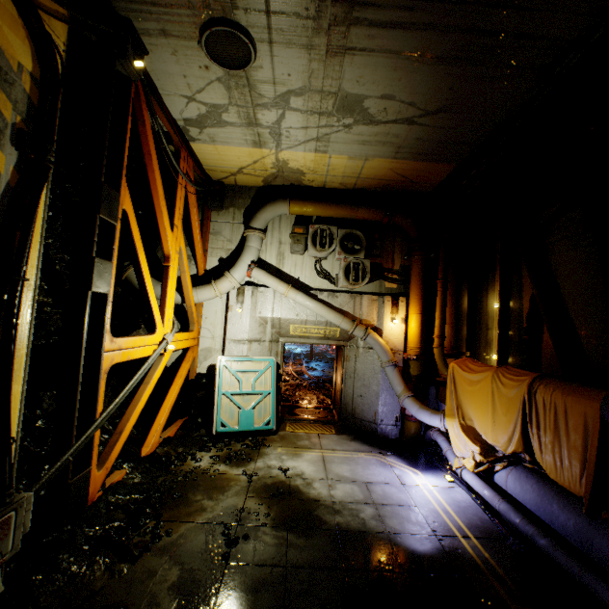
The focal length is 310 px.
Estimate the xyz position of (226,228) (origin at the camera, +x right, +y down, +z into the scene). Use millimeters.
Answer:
(-2372, -2308, 9412)

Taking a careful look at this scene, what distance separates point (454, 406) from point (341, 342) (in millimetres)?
3548

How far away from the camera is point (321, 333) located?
30.7ft

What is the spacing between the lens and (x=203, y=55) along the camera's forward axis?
4.85m

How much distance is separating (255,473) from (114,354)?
3545mm

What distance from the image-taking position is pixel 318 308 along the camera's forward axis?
8703 mm

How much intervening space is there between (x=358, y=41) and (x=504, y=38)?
1.97m

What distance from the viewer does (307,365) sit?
2016 cm

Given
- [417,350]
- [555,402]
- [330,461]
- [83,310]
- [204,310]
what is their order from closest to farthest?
[83,310], [555,402], [330,461], [417,350], [204,310]

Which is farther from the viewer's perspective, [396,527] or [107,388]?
[107,388]

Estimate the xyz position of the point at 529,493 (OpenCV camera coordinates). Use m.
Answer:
(3.74, 3.15, 5.12)

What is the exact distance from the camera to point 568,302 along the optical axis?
612cm

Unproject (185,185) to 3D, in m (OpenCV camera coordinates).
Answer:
(-3.09, -3.08, 8.00)

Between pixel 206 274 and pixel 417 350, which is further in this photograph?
pixel 206 274

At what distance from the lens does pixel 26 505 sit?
322 cm

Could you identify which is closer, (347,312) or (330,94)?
(330,94)

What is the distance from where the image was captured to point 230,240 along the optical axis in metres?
9.40

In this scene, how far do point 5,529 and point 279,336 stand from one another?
6.96 meters

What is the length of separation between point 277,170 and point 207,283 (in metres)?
3.64

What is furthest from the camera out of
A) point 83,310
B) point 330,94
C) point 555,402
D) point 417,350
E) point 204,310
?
point 204,310

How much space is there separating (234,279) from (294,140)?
382 centimetres

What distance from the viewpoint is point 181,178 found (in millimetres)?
7027

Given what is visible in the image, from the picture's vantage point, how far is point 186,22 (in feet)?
14.2
